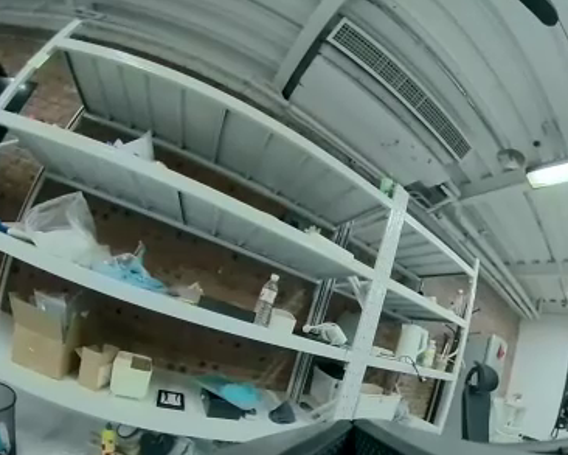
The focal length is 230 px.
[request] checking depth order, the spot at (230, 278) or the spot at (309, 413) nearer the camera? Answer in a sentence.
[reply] Depth-wise, of the spot at (230, 278) and the spot at (309, 413), the nearer is the spot at (309, 413).
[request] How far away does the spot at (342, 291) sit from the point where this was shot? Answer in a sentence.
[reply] From the viewpoint of this photo, the spot at (342, 291) is 1.63 m away.
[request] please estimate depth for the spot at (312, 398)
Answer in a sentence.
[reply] The distance from the camera to the spot at (312, 398) is 1.28 m.
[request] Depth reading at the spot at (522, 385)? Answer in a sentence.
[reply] Looking through the camera, the spot at (522, 385) is about 2.19 m away.
